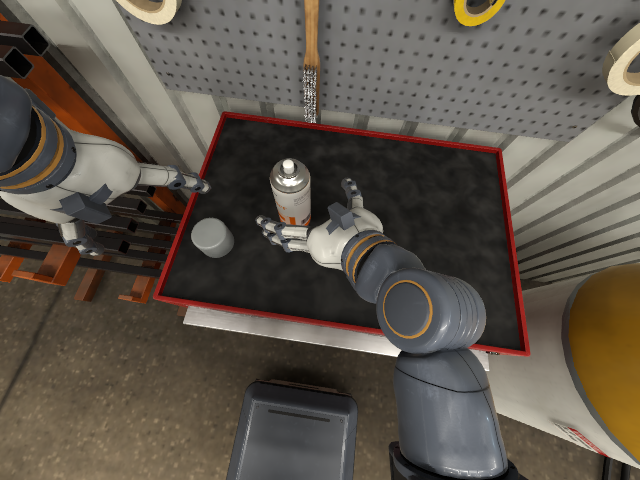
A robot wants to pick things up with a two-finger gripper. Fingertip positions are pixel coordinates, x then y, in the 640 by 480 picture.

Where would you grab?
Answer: [[197, 254], [232, 225]]

